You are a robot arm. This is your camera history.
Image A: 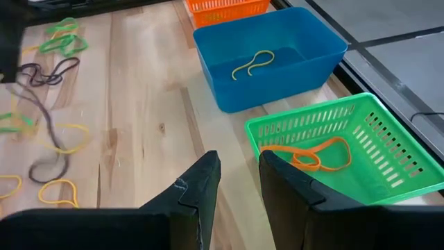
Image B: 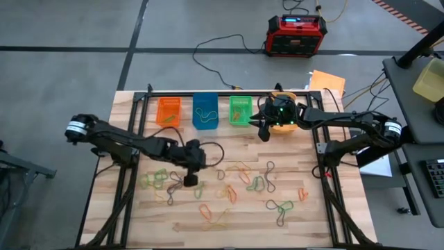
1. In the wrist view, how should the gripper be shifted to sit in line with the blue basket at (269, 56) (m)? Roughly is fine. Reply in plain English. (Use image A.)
0.07 m right and 0.03 m up, roughly.
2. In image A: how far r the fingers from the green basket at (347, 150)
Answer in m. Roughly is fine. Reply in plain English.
0.21 m in a straight line.
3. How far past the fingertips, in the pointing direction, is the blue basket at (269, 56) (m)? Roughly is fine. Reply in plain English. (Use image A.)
About 0.30 m.
